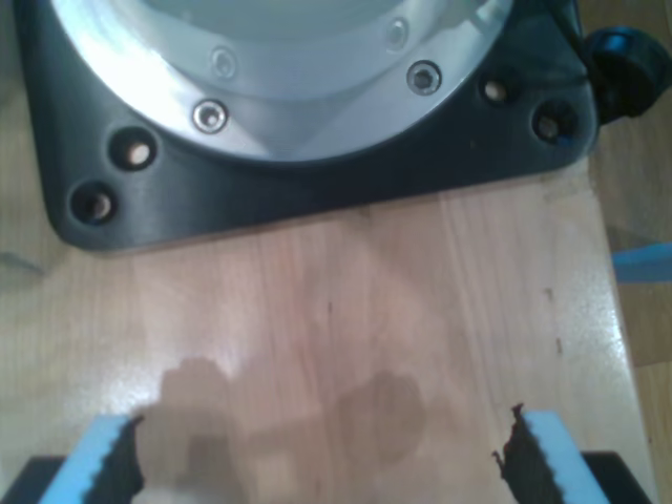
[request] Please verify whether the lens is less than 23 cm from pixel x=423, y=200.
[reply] Yes.
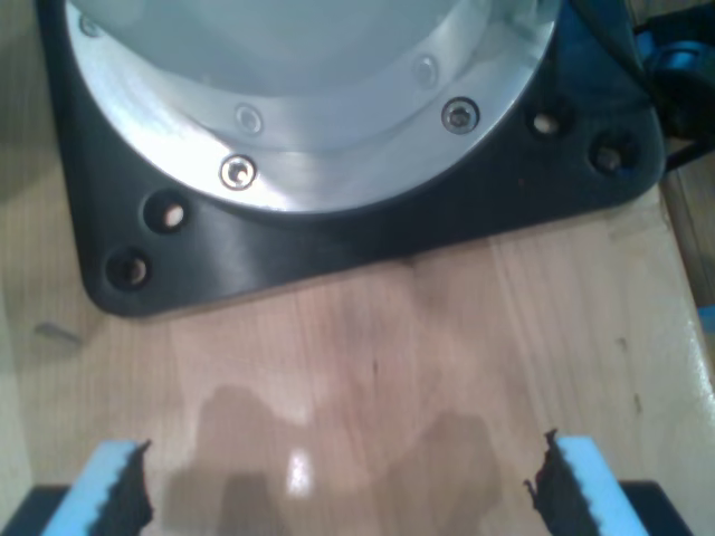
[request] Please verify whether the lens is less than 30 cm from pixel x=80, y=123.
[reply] Yes.
